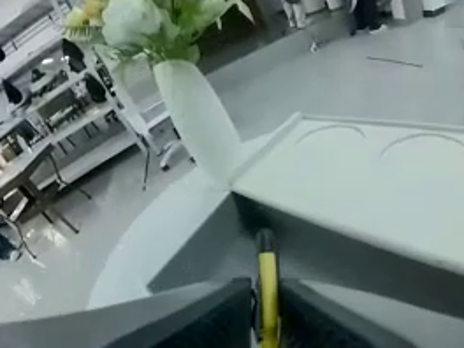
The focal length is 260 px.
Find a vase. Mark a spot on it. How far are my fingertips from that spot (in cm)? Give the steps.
Where the fingertips would meet: at (251, 272), depth ~ 10.7 cm
Vase: at (206, 129), depth ~ 33.7 cm
Ahead = object depth - fingertip depth = 33.7 - 10.7 = 23.0 cm
Right of the fingertips ~ -7.3 cm
Down from the fingertips ~ -7.8 cm
Total distance = sqrt(ahead**2 + right**2 + down**2) = sqrt(23.0**2 + (-7.3)**2 + (-7.8)**2) = 25.4 cm
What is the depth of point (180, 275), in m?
0.245
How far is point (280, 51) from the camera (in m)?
3.230
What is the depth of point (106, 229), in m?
1.675
